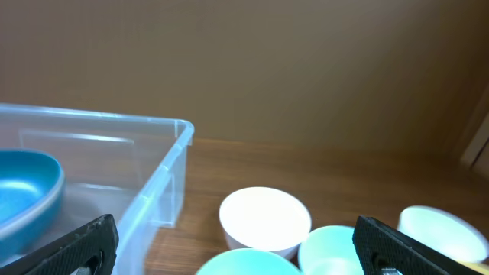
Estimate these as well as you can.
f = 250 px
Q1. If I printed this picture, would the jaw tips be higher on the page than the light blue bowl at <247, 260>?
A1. Yes.

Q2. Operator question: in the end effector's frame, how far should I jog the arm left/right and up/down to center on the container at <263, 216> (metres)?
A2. It's 0.03 metres right and 0.20 metres down in the gripper's frame.

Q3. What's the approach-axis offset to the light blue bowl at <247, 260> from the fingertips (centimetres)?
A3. 12 centimetres ahead.

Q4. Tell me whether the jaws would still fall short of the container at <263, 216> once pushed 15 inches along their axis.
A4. No.

